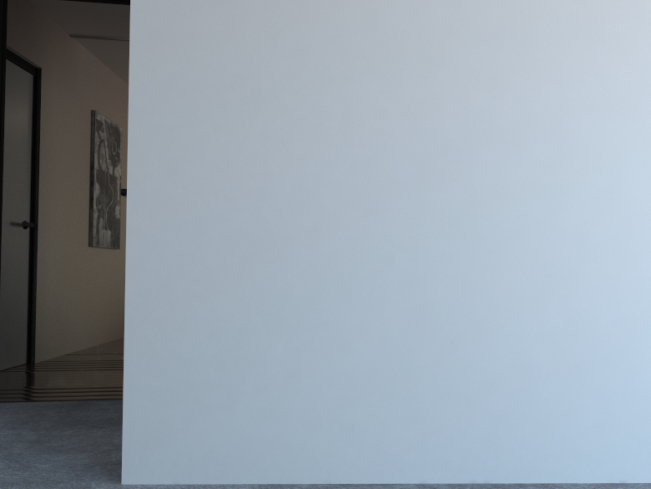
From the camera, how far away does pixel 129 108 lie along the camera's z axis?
91.2 inches

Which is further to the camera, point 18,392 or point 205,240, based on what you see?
point 18,392

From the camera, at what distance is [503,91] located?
7.52 ft

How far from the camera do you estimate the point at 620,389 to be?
2246 mm

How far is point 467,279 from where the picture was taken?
7.45 ft

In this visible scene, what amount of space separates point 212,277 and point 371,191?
56 centimetres

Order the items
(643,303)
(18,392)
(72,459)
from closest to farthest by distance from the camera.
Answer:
(643,303) < (72,459) < (18,392)

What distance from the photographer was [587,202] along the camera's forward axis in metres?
2.27

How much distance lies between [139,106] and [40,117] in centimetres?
339

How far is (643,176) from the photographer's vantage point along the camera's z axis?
2270 mm

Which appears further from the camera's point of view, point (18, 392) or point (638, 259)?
point (18, 392)

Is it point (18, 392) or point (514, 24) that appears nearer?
point (514, 24)

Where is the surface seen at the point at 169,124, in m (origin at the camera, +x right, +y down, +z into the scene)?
(-0.48, -0.37, 2.31)

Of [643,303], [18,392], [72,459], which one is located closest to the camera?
[643,303]

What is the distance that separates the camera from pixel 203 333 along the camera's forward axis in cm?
229

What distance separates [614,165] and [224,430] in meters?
1.47

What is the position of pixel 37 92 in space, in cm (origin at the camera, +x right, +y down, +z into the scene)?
(-204, -108, 536)

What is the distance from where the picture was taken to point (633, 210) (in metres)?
2.27

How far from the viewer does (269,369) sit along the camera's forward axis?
2.28 meters

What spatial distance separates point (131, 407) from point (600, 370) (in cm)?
145

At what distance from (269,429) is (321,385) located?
0.21 metres

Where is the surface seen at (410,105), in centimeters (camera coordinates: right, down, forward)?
(27, -44, 230)

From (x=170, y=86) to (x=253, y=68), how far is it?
0.86ft
